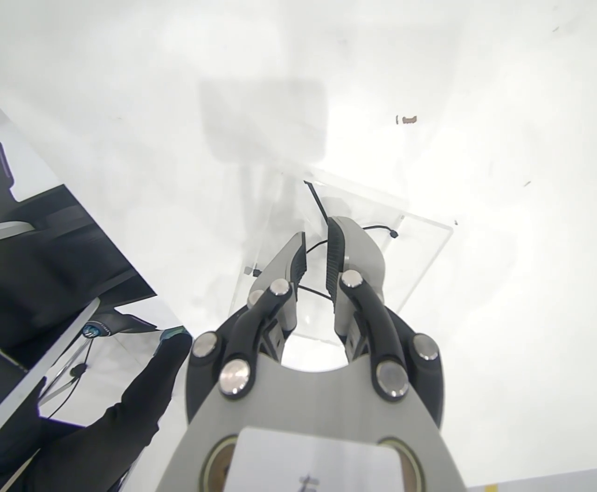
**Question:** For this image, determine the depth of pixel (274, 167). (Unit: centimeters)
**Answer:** About 12.9 cm.

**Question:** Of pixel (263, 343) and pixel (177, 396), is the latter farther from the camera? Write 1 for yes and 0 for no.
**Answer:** 1

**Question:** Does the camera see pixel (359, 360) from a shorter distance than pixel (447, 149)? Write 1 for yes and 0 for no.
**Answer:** 1

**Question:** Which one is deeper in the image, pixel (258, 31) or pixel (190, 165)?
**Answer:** Pixel (190, 165).

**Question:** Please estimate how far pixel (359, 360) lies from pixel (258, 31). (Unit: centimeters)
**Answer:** About 14.9 cm.

